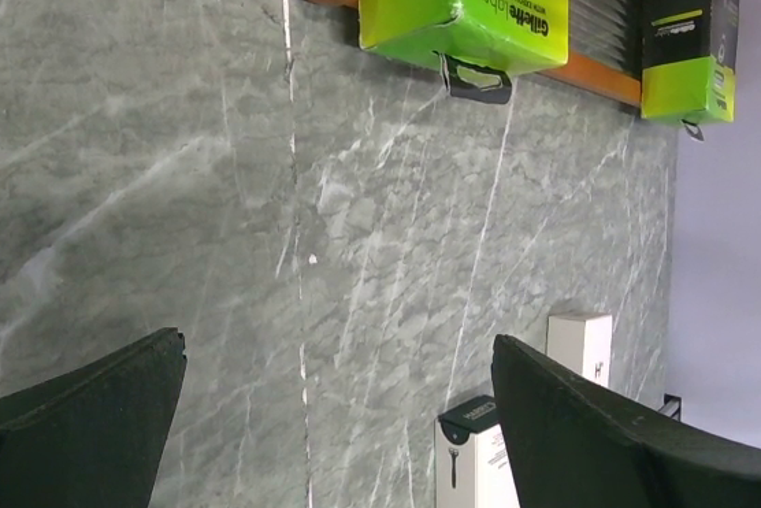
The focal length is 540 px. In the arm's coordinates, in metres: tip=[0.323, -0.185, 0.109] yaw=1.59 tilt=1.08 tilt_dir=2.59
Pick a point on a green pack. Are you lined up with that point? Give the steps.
Green pack: pixel (476, 6)
Going straight down, the gripper lands at: (175, 313)
Offset right in the image: about 0.086 m
Offset up in the image: about 0.124 m
Image right, in the arm's axes = (cos(yaw), sin(yaw)) = (cos(1.59), sin(1.59)) = (-0.019, 1.000)
Image up, in the arm's axes = (-sin(yaw), cos(yaw)) = (-1.000, -0.019)
Move = offset right * image right + offset up * image up = 0.086 * (-0.019, 1.000) + 0.124 * (-1.000, -0.019) = (-0.126, 0.084) m
New position = tip + move = (0.323, -0.185) + (-0.126, 0.084) = (0.197, -0.101) m
Length of the move = sqrt((-0.126)^2 + 0.084^2) = 0.151 m
Lined up (within 0.02 m)? 0.151 >= 0.02, so no
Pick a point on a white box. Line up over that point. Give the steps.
White box: pixel (581, 338)
Going straight down, the gripper lands at: (175, 313)
Offset right in the image: about 0.326 m
Offset up in the image: about -0.041 m
Image right, in the arm's axes = (cos(yaw), sin(yaw)) = (cos(1.59), sin(1.59)) = (-0.019, 1.000)
Image up, in the arm's axes = (-sin(yaw), cos(yaw)) = (-1.000, -0.019)
Move = offset right * image right + offset up * image up = 0.326 * (-0.019, 1.000) + (-0.041) * (-1.000, -0.019) = (0.035, 0.327) m
New position = tip + move = (0.323, -0.185) + (0.035, 0.327) = (0.358, 0.142) m
Length of the move = sqrt(0.035^2 + 0.327^2) = 0.329 m
Lined up to begin with (within 0.02 m)? 0.329 >= 0.02, so no
